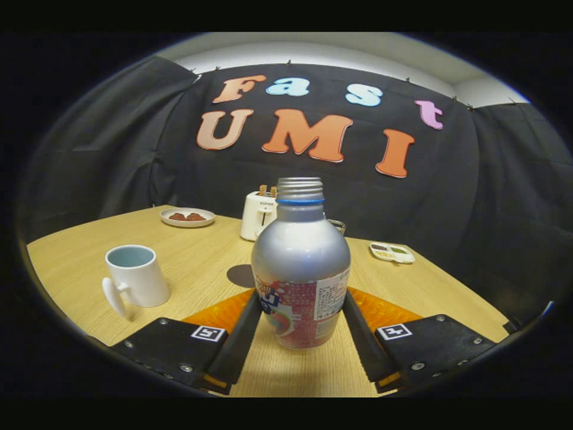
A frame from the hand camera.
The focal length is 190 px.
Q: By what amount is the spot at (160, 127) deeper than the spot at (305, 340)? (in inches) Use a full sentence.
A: The depth gap between the spot at (305, 340) and the farther spot at (160, 127) is 25.8 inches.
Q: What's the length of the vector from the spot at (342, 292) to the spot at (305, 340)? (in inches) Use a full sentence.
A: The distance of the spot at (342, 292) from the spot at (305, 340) is about 2.5 inches.
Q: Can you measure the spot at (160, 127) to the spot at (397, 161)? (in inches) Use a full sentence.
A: The straight-line distance between the spot at (160, 127) and the spot at (397, 161) is 48.6 inches.
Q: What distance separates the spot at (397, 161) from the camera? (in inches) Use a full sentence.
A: The spot at (397, 161) is at a depth of 28.0 inches.
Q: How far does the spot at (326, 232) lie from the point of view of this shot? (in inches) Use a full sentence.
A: From where the picture was taken, the spot at (326, 232) is about 4.4 inches away.
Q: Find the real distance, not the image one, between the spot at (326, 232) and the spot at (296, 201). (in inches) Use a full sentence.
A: distance from the spot at (326, 232) to the spot at (296, 201) is roughly 1.1 inches
